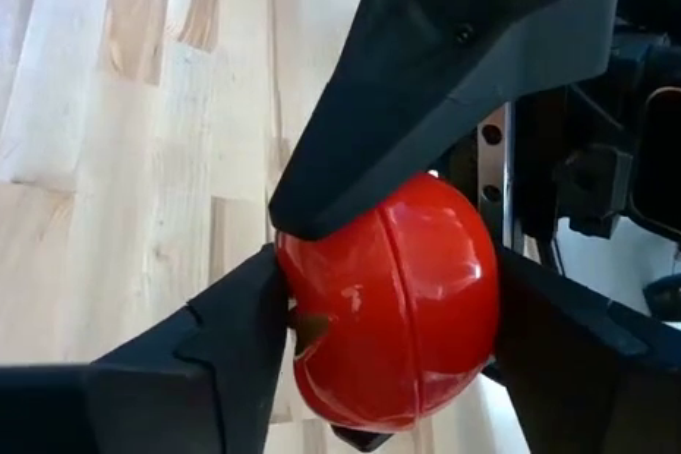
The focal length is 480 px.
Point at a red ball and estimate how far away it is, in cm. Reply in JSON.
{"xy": [391, 280], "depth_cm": 8.5}
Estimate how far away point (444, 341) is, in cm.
8.7
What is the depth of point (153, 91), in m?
0.351
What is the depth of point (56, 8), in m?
0.330
